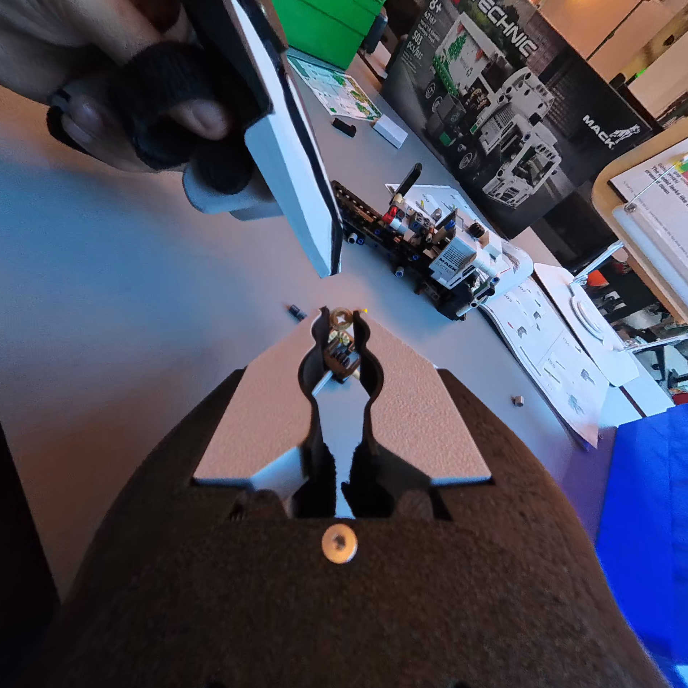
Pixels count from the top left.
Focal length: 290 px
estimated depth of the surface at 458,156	489 millimetres
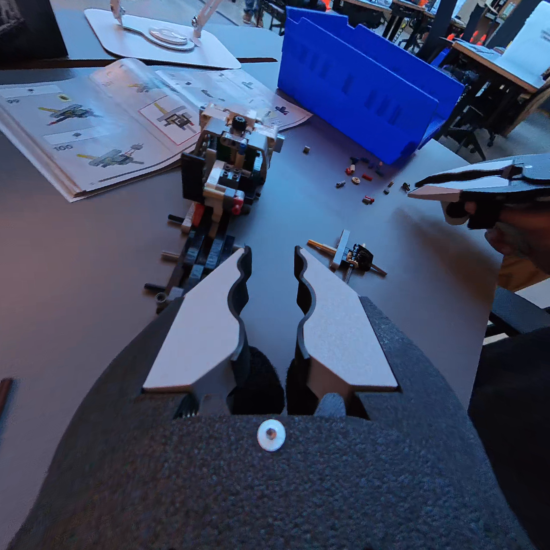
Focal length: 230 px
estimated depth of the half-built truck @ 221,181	200 millimetres
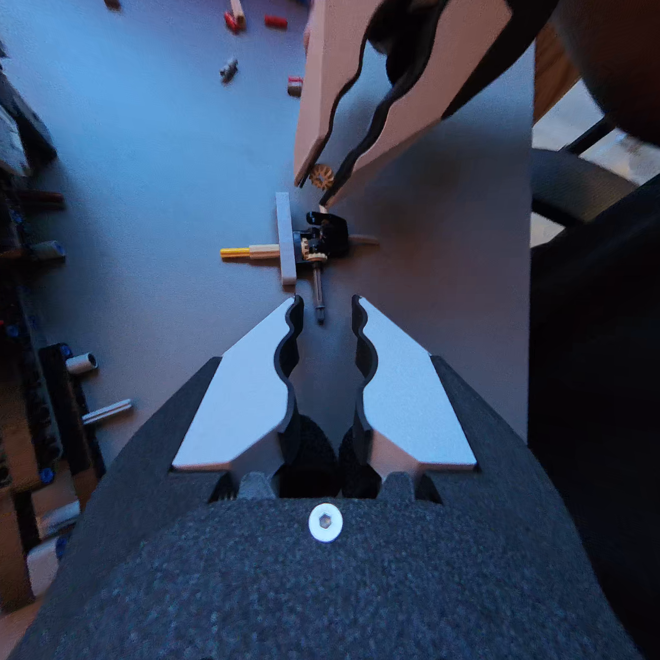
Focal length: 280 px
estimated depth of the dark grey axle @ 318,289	154 millimetres
